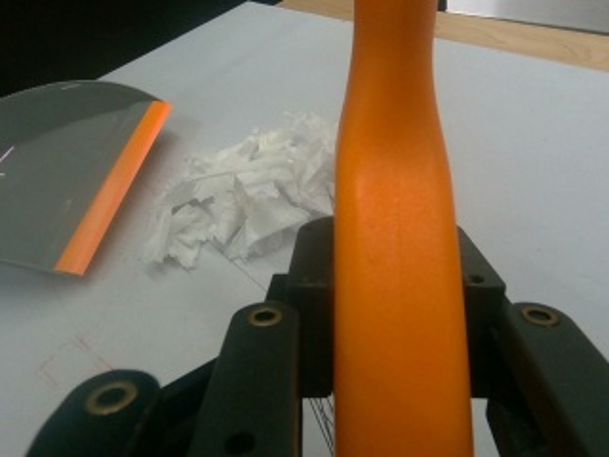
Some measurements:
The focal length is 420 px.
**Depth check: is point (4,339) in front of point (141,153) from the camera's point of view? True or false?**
True.

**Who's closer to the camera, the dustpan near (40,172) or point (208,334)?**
It's point (208,334).

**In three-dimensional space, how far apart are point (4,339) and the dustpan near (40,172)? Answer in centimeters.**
Around 14 cm.

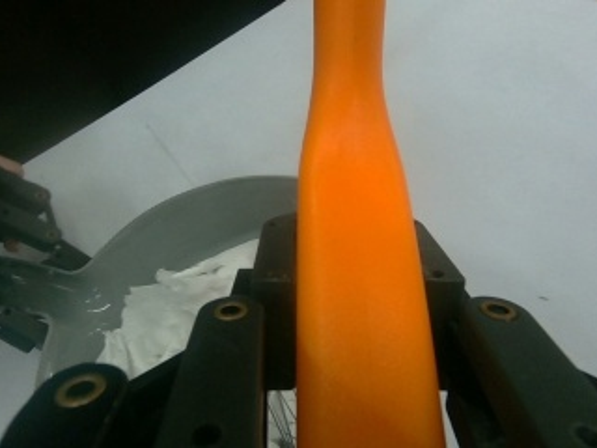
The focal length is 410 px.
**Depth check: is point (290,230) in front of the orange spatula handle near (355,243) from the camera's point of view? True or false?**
False.

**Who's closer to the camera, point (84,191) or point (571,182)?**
It's point (571,182).

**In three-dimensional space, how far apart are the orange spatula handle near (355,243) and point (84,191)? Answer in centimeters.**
Around 28 cm.

